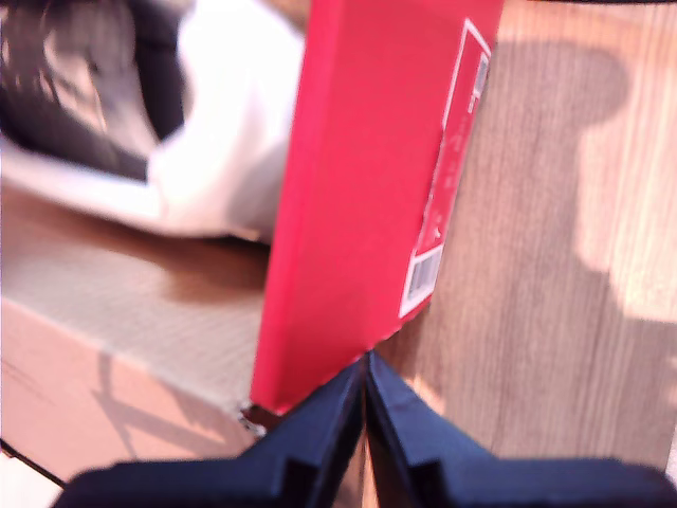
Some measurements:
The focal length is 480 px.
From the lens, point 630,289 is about 0.155 meters away.
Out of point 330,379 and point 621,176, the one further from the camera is point 621,176.
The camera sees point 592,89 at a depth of 0.151 meters.
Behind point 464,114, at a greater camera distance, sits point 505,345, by 0.027 meters.
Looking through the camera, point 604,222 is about 0.155 meters away.
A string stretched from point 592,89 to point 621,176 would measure 0.029 meters.
